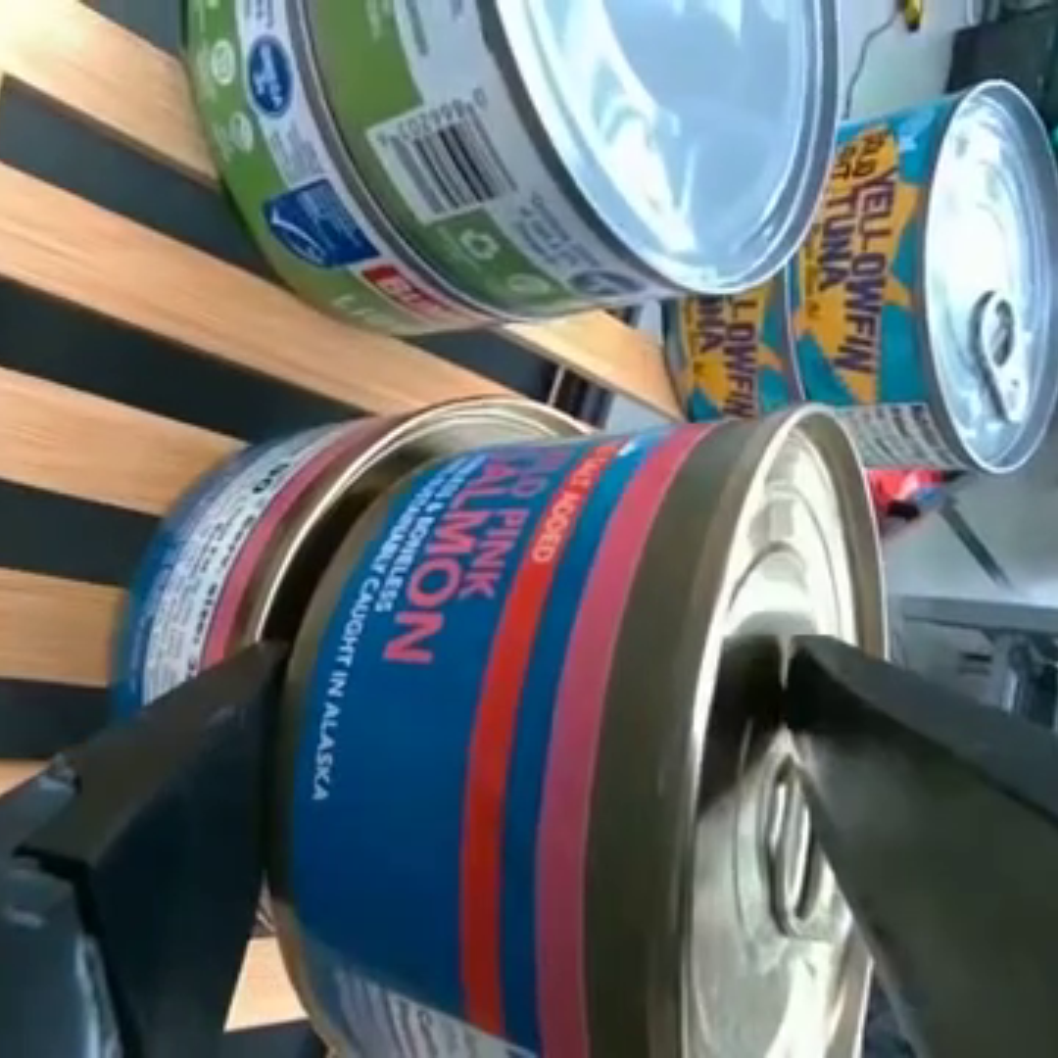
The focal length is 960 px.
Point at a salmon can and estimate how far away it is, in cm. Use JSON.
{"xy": [556, 894], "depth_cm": 7.9}
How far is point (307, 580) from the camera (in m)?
0.116
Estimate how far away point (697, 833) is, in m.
0.084
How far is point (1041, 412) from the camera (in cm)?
23.4
